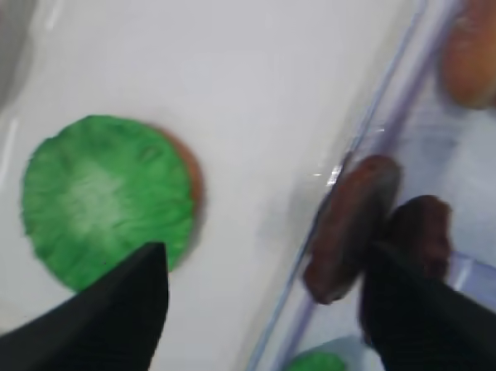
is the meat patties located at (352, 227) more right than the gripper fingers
yes
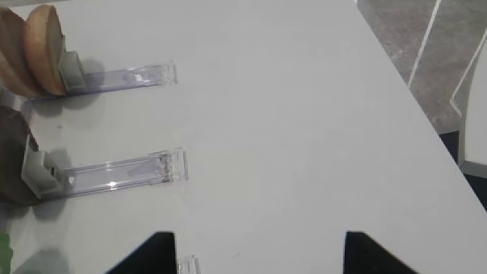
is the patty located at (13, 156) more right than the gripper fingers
no
